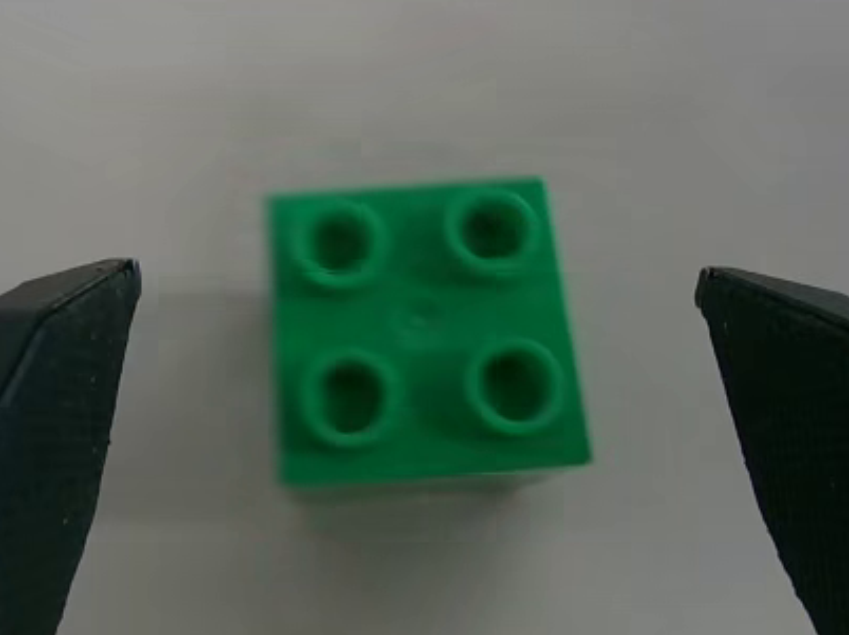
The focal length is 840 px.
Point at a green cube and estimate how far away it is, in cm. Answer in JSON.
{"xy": [425, 334], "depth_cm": 9.9}
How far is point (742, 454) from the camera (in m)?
0.100
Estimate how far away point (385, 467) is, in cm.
9.4
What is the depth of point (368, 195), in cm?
10.6
